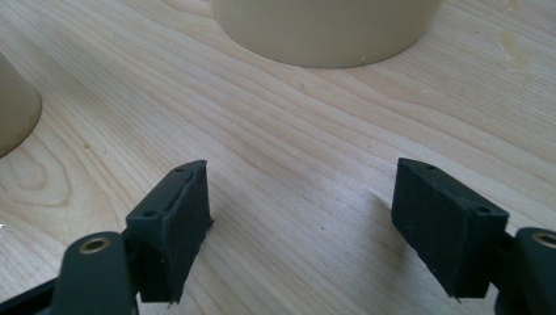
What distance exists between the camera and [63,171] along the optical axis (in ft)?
0.377

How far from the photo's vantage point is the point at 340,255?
9.9cm

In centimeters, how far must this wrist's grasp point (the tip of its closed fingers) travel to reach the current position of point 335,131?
2.7

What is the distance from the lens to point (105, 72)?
143 millimetres

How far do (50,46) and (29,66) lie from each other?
1.6 cm

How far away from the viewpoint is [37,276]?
0.095 meters

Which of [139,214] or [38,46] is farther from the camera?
[38,46]

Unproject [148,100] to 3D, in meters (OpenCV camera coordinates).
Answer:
(-0.061, -0.027, 0.134)

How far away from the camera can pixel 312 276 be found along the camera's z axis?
0.313 feet

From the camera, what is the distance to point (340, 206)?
0.108 m

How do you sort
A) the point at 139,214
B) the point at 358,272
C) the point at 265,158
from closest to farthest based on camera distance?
the point at 139,214
the point at 358,272
the point at 265,158

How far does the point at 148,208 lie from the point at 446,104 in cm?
13.4

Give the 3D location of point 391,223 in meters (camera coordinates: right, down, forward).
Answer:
(0.042, 0.024, 0.104)

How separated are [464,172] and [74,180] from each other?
6.19 inches

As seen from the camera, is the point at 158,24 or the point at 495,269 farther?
the point at 158,24

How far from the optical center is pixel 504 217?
61mm

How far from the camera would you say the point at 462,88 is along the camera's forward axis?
0.138 metres

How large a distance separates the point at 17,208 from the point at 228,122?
0.283ft

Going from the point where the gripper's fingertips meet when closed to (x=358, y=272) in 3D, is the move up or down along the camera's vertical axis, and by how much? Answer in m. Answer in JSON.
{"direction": "down", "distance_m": 0.032}

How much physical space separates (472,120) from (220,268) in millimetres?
125

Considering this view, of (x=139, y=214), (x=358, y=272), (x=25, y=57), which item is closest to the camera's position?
(x=139, y=214)

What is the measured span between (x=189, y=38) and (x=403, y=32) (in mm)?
111

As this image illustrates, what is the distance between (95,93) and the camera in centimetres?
13.6

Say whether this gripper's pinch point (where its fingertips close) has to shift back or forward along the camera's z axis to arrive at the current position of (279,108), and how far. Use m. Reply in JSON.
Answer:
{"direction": "forward", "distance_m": 0.019}

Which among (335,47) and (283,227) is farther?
(335,47)

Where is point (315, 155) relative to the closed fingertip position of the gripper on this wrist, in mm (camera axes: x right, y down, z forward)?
(7, -7, 7)

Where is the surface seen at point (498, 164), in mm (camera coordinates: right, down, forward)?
(91, 3, 117)
